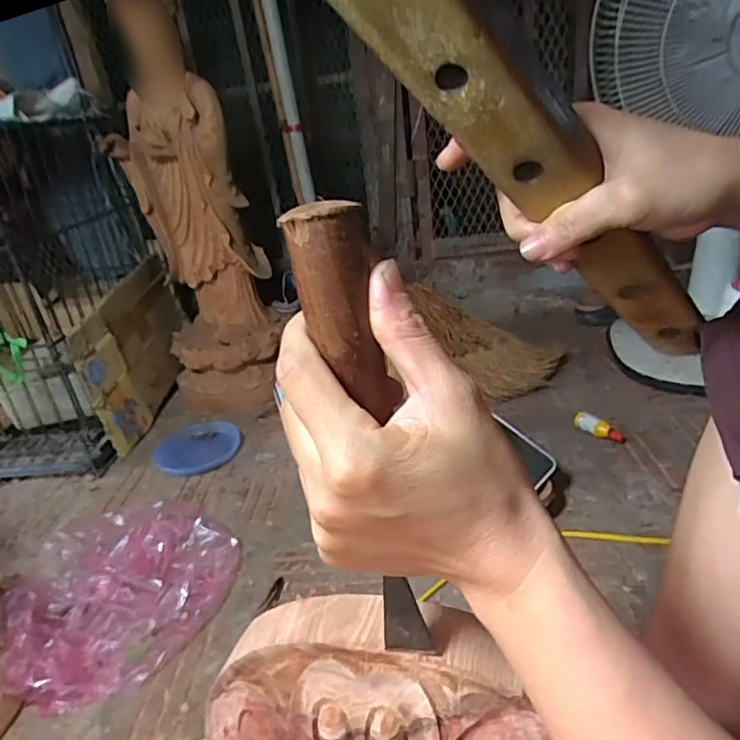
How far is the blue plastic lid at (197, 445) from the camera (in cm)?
92.5
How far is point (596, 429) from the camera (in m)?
0.81
